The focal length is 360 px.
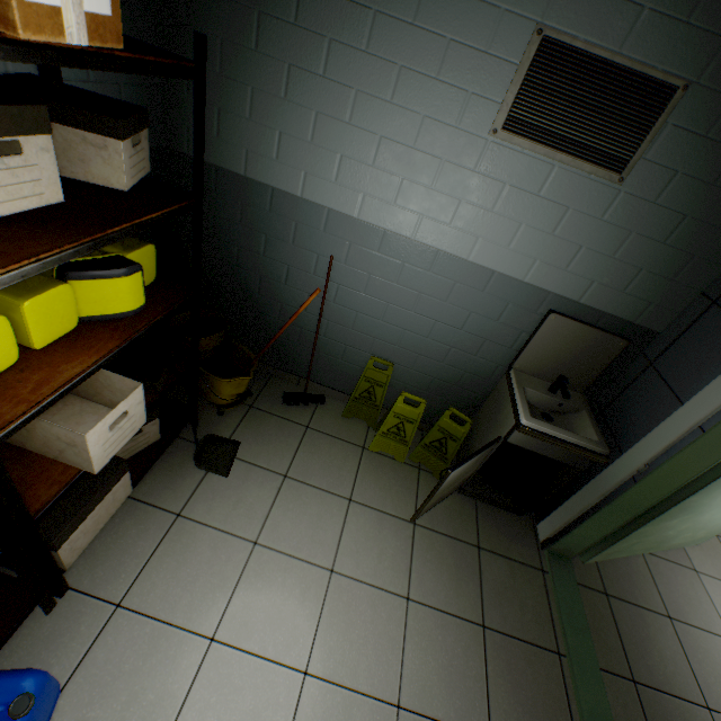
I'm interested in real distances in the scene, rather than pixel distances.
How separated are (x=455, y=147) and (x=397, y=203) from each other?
450 millimetres

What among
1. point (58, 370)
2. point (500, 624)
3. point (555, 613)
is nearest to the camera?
point (58, 370)

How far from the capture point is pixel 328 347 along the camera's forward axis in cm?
307

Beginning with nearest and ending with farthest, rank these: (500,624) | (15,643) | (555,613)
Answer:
(15,643) < (500,624) < (555,613)

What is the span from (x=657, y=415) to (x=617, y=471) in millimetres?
430

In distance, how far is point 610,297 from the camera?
237 cm

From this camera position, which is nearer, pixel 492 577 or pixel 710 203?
pixel 710 203

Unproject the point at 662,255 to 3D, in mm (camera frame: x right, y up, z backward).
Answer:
(1822, 635, -2172)

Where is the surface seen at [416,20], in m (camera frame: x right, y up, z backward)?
(0.28, 1.70, -1.81)

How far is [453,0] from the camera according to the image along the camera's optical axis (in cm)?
174

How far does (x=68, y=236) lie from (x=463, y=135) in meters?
1.96

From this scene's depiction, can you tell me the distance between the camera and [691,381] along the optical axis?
2090 mm

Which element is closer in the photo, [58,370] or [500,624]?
[58,370]

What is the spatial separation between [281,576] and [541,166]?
2.80 m

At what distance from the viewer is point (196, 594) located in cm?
194

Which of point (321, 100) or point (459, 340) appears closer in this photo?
point (321, 100)

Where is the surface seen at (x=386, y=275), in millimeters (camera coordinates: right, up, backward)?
(191, 612, -2596)

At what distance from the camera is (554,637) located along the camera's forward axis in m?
2.31

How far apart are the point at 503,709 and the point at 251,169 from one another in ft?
11.5

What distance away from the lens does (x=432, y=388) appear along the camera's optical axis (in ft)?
10.1

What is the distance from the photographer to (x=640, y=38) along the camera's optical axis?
1.69 meters

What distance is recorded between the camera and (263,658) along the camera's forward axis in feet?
5.96

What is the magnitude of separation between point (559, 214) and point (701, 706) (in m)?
3.17
